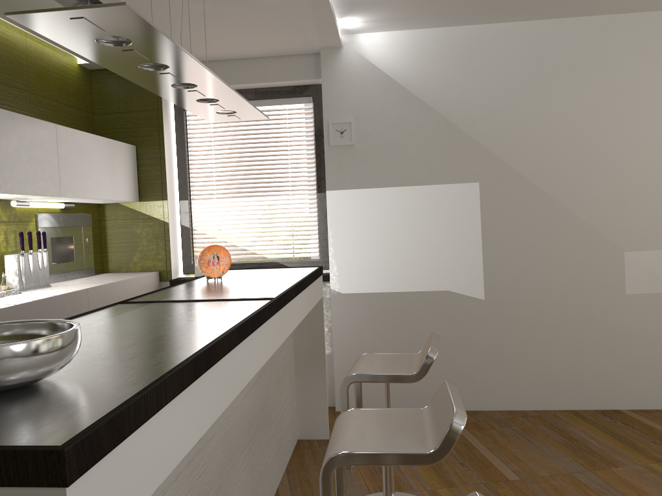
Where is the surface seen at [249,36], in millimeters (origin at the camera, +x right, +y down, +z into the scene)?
(-542, -1403, 3799)

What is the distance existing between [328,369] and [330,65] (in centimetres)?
226

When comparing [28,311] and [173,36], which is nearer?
[28,311]

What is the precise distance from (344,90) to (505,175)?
4.29 ft

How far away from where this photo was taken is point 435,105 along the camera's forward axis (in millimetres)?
4077

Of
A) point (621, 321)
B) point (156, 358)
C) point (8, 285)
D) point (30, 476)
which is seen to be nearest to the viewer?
point (30, 476)

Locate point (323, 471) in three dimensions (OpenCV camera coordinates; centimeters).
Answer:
(-2, 67, 171)

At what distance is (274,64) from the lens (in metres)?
4.30

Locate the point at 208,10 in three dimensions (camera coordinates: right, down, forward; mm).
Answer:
(-707, -1372, 3310)

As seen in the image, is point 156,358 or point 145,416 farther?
point 156,358

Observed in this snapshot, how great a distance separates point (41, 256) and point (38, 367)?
2718 mm

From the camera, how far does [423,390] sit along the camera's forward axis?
4.20 metres

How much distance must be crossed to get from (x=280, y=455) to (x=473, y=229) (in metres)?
2.04

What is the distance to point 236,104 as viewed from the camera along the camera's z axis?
8.79ft

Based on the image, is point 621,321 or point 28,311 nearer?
point 28,311

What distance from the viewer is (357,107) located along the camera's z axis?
13.6ft

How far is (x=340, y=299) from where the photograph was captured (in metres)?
4.22

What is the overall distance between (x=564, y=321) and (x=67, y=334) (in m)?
3.67

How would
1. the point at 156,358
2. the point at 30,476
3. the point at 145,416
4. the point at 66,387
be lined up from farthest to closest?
the point at 156,358, the point at 66,387, the point at 145,416, the point at 30,476

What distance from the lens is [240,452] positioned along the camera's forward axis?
2400 mm

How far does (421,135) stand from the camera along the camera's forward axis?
410 cm

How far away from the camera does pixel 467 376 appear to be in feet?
13.6

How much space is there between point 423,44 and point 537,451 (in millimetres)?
2796
